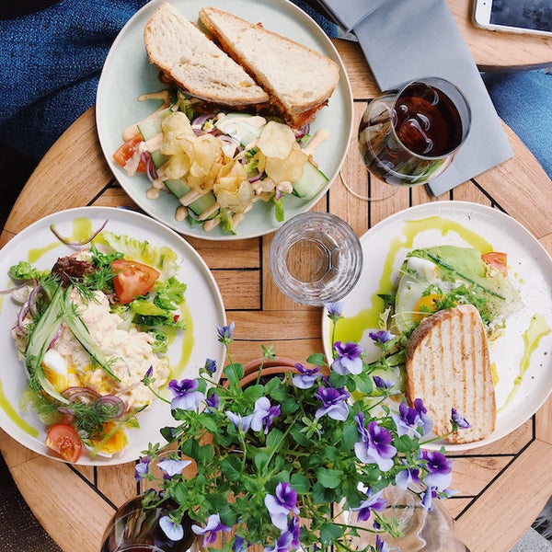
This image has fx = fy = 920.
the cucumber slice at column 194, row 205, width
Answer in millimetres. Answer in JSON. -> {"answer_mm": 24}
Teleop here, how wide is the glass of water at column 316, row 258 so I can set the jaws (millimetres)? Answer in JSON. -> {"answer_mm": 87}
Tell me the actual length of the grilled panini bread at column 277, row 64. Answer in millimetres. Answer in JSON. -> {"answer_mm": 148}
